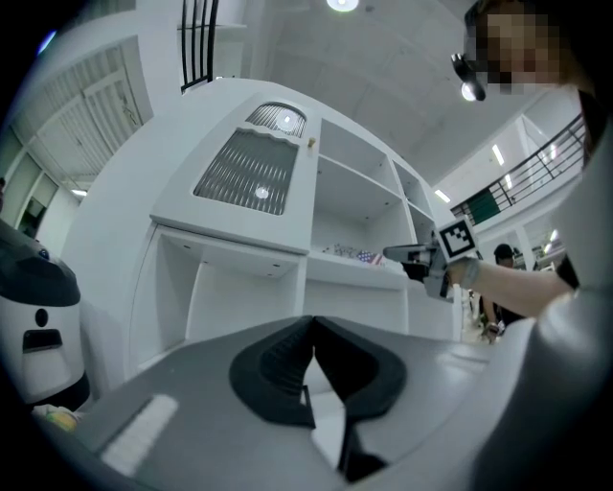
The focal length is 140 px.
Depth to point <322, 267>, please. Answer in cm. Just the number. 34.5
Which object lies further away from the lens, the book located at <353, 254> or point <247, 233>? book located at <353, 254>
